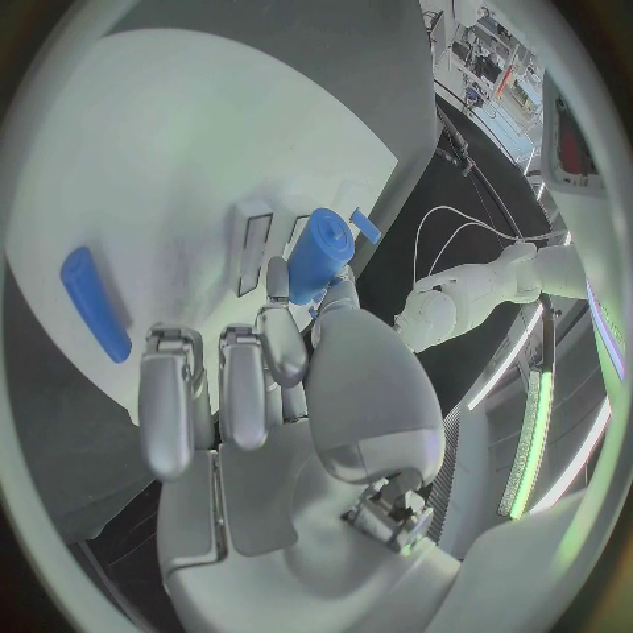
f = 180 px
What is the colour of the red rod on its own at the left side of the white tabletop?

Blue

Estimate, in the real 3D scene, the distance from the surface at (x=234, y=245) to the spot at (x=172, y=158). Roughly is fine. Tell me briefly.

Looks like 6 cm.

When you look at this photo, can you tell me which of the two, the surface at (x=290, y=124) or the spot at (x=172, y=158), is positioned farther away from the camera that took it? Answer in a sentence.

The surface at (x=290, y=124) sits farther back.

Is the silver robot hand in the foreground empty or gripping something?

The hand is gripping a cylinder between its fingers and thumb.

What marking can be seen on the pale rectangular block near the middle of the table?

It has a dark rectangular outline on it.

Give the depth of the surface at (x=268, y=256) relative to the camera. Roughly is fine. Answer in a sentence.

It's about 12 cm away.

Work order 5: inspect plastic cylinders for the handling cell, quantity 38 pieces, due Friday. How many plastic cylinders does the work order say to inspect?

The work order says to inspect 38 pieces.

